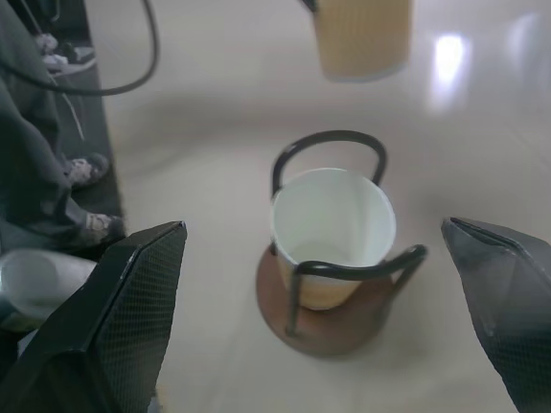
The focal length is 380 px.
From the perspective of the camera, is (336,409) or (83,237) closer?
(336,409)

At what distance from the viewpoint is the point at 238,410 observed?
0.822 ft

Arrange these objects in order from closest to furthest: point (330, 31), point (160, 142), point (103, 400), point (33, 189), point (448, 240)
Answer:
point (103, 400) < point (448, 240) < point (330, 31) < point (160, 142) < point (33, 189)

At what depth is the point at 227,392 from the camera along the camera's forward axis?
0.256m

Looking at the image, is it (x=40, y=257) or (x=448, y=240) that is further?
(x=40, y=257)

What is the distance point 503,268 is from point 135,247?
0.074 meters

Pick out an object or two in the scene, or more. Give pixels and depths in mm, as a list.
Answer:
- holder (333, 323): 276 mm

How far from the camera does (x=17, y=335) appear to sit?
393 millimetres

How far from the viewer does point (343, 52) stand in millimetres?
222

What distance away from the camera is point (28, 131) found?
82.4cm

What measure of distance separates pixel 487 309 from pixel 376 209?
0.156m

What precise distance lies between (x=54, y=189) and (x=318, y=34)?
92.9 cm

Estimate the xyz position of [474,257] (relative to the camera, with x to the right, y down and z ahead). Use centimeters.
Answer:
(4.6, 1.2, 8.5)

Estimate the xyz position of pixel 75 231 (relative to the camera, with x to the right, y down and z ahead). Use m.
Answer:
(-0.556, 0.069, 1.053)

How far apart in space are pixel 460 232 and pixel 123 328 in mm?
78

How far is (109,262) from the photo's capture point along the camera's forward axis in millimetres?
72

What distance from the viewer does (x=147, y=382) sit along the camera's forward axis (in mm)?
75

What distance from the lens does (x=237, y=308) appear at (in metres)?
0.285
